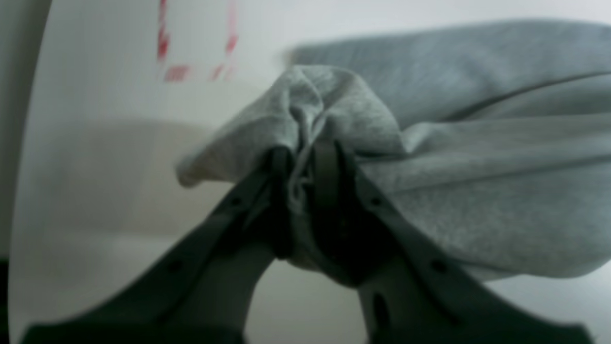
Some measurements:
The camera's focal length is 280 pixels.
Q1. Between the point at <214, 25> and the point at <534, 297>, which is further from where the shot was taken?
A1. the point at <214, 25>

Q2. Range to the point at <213, 107>? Round it.
A2. roughly 28 cm

Q3. How far from the camera would you say the point at <52, 112> is? Round it.
A3. roughly 29 cm

